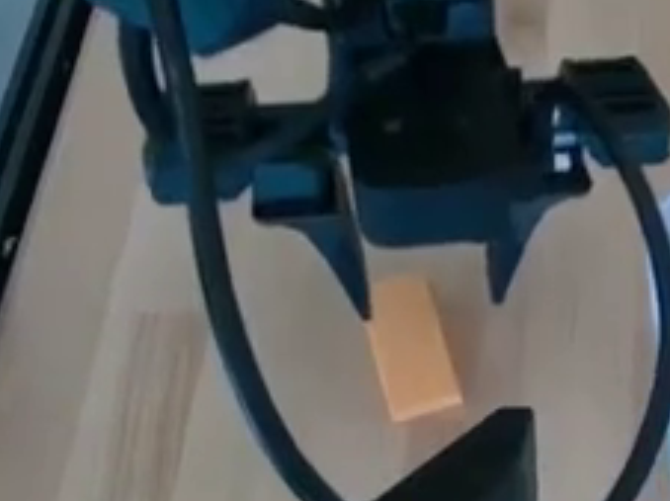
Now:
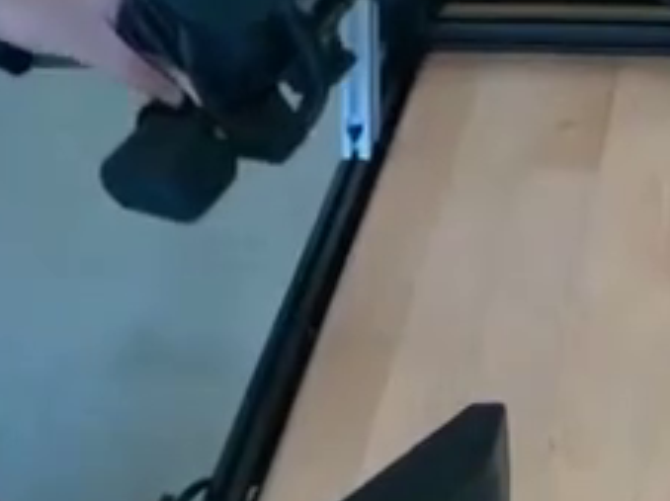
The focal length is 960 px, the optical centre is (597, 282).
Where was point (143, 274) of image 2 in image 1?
out of view
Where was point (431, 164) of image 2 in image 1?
out of view
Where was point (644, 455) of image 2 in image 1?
hidden
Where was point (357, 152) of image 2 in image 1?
out of view
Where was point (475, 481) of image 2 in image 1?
on the gripper
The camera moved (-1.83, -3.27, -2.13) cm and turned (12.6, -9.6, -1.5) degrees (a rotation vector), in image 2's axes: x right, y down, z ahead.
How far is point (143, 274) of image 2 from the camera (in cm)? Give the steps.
Match in image 1: out of view, so can't triangulate
Estimated depth ~ 173.2 cm
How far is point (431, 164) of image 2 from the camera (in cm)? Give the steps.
Match in image 1: out of view, so can't triangulate
Estimated depth ~ 63.0 cm
